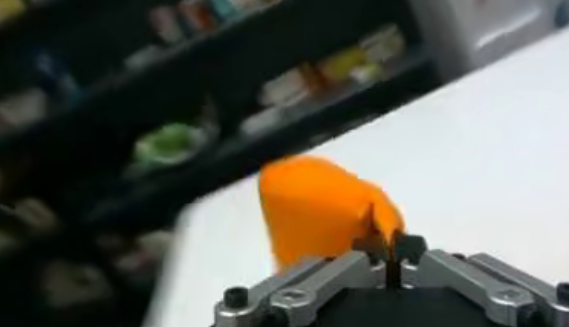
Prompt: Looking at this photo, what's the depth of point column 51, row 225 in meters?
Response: Estimated at 1.93 meters.

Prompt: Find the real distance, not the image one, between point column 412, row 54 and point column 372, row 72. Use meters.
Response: approx 0.17 meters

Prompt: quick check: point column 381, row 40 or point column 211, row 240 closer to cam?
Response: It looks like point column 211, row 240 is nearer.

